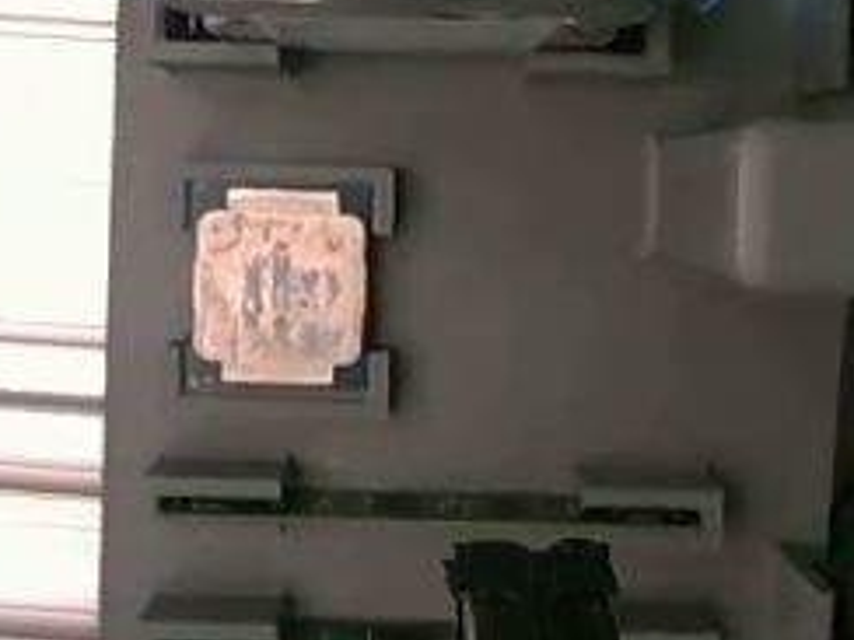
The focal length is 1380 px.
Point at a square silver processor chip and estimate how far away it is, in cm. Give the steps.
Location: (278, 295)
Opposite edges: (280, 190), (280, 382)
Apparent size = 382 - 190 = 192 px
Actual size ≈ 4.9 cm
Distance = focal length * actual size / apparent size = 1380 * 4.9 / 192 = 35.2 cm
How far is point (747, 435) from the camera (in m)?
0.362
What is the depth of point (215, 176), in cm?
35.2
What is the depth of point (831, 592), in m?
0.329
